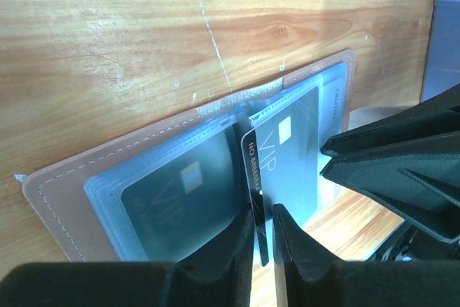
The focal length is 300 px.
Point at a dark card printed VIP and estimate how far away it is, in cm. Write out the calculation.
Position in the image: (182, 202)
Edge pixels: (137, 233), (240, 171)
Size in the image = sqrt((240 - 137)**2 + (233 - 171)**2) = 120 px
Actual size ~ 4.8 cm
Distance = focal length * actual size / size in the image = 300 * 4.8 / 120 = 12.0 cm
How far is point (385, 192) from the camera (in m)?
0.157
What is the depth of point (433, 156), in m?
0.133
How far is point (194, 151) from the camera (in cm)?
11.0
